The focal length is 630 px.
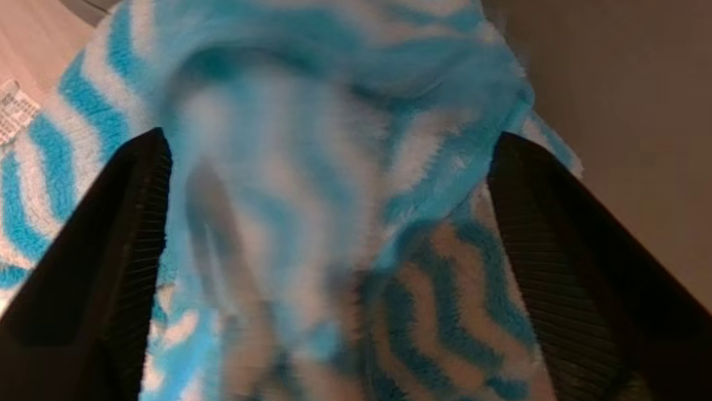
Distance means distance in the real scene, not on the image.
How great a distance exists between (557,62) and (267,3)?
0.456 feet

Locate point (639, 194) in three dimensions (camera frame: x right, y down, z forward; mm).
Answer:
(106, -3, 251)

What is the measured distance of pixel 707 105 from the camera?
20.3cm

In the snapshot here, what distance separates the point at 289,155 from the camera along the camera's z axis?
0.495ft

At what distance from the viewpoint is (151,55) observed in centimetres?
14.7

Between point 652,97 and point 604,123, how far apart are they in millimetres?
27

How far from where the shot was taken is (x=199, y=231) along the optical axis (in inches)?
5.95

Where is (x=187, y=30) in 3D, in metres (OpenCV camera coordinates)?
(-0.040, -0.040, 0.145)

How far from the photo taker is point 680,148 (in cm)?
22.2

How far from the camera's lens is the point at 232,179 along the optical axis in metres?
0.149

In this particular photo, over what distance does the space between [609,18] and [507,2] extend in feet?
0.153

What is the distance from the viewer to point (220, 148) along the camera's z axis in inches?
5.87

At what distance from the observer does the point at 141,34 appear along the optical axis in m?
0.148

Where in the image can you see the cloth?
(318, 145)
